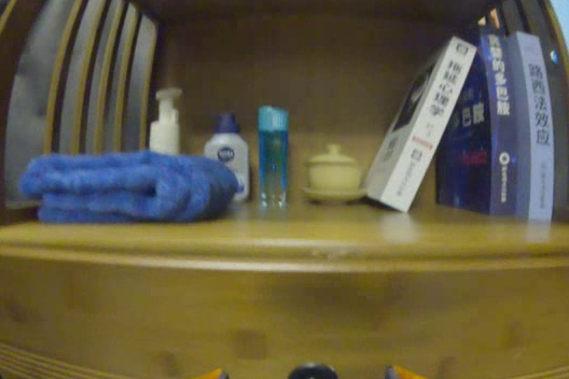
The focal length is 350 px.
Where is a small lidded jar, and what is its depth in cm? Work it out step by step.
Position in the image: (333, 172)
Edges: (307, 171), (361, 173)
Apparent size = √((361 − 307)² + (173 − 171)²) = 54 px
True size ≈ 6.7 cm
Depth = focal length × true size ÷ apparent size = 350 × 6.7 ÷ 54 = 43.4 cm
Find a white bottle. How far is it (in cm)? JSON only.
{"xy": [227, 152], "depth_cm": 45.5}
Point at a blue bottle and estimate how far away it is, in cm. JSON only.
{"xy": [274, 154], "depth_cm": 44.5}
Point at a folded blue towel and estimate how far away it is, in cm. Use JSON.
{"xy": [128, 187], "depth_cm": 23.6}
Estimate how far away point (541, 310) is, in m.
0.185
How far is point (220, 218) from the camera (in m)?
0.299
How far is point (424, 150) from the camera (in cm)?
35.8
